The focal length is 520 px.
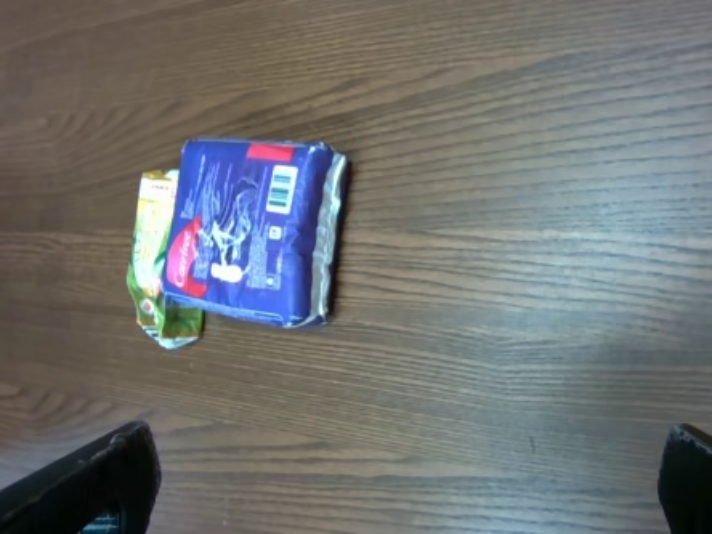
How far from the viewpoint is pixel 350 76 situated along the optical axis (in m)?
0.41

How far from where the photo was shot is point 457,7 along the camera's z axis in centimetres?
37.4

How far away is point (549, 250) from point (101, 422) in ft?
1.45

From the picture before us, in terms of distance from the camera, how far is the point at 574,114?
0.33m

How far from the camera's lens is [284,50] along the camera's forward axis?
17.43 inches

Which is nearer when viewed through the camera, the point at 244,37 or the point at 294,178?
the point at 294,178

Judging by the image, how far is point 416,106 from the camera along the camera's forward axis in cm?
38.6

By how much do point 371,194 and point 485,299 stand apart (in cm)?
11.8

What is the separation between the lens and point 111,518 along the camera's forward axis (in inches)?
3.41

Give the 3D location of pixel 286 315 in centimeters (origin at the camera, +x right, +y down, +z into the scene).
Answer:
(-4.8, 3.4, 37.2)

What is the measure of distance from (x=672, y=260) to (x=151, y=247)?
38.8cm

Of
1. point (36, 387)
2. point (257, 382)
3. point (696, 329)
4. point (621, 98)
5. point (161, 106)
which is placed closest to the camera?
point (696, 329)

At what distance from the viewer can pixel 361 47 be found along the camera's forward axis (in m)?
0.41

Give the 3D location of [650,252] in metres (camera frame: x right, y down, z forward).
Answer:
(0.185, -0.009, 0.309)

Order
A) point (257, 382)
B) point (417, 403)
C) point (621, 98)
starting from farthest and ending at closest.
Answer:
point (257, 382), point (417, 403), point (621, 98)

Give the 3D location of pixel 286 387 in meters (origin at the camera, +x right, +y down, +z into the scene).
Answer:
(-0.055, 0.097, 0.427)

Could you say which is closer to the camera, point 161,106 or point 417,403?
point 417,403

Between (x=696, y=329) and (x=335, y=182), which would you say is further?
(x=335, y=182)

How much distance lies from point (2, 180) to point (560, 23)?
1.953ft

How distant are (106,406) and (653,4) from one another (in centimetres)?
56.1

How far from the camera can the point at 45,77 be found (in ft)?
1.91

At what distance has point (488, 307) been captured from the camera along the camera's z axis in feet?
1.16

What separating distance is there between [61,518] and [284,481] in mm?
376
